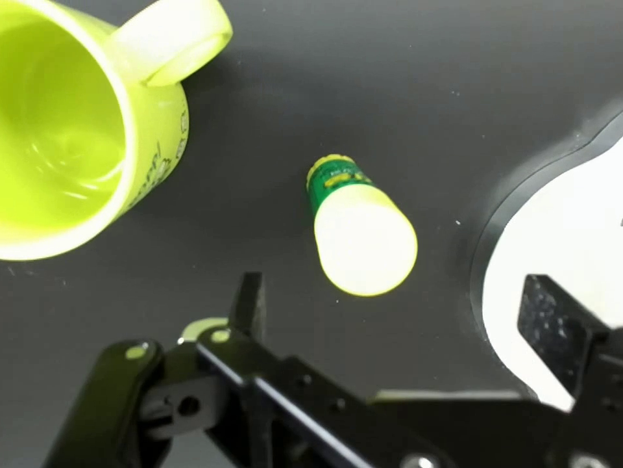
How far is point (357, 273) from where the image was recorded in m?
0.148

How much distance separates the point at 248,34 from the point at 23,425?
0.269 meters

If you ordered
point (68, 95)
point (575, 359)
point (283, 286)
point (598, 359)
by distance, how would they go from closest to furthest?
point (598, 359)
point (575, 359)
point (68, 95)
point (283, 286)

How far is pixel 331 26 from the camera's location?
236 millimetres

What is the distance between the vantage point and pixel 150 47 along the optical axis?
0.159m

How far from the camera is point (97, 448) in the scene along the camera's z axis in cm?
8.0

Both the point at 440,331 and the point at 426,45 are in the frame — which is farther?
the point at 440,331

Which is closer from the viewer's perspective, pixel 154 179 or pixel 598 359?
pixel 598 359

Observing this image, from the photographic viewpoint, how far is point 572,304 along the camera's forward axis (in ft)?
0.440

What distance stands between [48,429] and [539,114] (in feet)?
1.124

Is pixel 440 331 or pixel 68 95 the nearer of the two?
pixel 68 95

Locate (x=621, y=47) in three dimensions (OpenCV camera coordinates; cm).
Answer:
(15.9, -9.5, 24.7)

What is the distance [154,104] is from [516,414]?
0.153m

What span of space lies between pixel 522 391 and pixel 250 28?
27.1 cm

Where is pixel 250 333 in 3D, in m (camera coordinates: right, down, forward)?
(-0.016, 0.026, 0.123)

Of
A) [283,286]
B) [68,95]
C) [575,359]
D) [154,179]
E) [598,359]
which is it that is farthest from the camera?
[283,286]

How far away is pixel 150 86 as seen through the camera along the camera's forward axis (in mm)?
172

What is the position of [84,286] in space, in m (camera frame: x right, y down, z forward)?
(-0.129, 0.030, 0.268)

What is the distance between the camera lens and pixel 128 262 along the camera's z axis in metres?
0.265

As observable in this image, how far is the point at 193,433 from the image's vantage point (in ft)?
0.990

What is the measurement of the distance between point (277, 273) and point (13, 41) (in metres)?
0.165

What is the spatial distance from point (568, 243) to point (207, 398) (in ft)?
0.713

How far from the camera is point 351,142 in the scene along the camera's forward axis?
0.253 m
